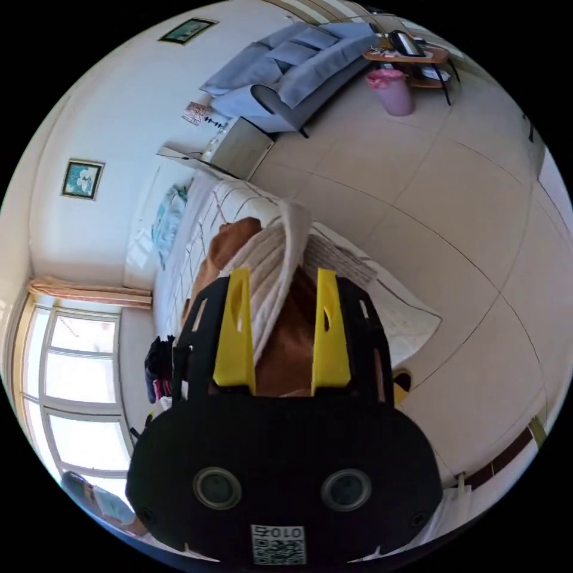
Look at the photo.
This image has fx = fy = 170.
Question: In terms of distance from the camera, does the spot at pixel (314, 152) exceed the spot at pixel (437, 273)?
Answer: yes

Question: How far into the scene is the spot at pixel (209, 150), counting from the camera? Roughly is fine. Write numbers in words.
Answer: one hundred twenty-three centimetres

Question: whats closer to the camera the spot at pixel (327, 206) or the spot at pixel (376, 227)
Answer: the spot at pixel (376, 227)

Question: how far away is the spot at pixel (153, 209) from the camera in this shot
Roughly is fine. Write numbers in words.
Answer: one hundred forty-five centimetres

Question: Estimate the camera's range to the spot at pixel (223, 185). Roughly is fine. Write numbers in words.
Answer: sixty-seven centimetres

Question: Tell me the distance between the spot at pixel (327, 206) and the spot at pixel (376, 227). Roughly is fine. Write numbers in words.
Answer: thirty-three centimetres

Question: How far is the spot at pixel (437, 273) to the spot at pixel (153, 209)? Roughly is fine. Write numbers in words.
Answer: two hundred fifty-four centimetres

